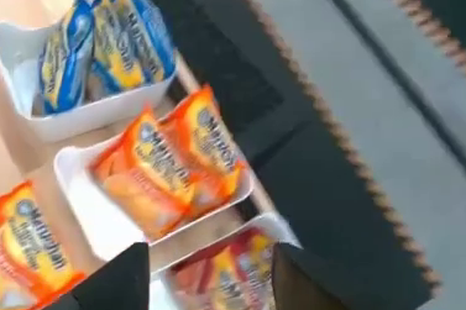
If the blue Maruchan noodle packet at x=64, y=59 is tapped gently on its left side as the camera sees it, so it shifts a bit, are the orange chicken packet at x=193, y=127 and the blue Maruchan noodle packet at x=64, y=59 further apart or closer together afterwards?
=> Closer together
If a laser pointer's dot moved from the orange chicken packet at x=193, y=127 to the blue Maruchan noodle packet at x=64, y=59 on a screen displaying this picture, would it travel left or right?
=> Left
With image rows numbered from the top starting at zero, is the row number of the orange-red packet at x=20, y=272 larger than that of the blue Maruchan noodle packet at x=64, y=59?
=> Yes
